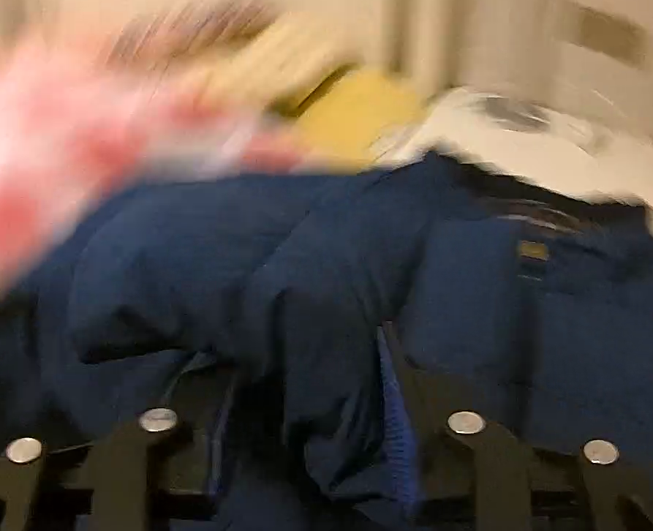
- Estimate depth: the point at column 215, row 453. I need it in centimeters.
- 7.6 cm
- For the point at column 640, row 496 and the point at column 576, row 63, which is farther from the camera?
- the point at column 576, row 63
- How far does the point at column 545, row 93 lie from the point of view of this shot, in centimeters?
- 85.2 cm
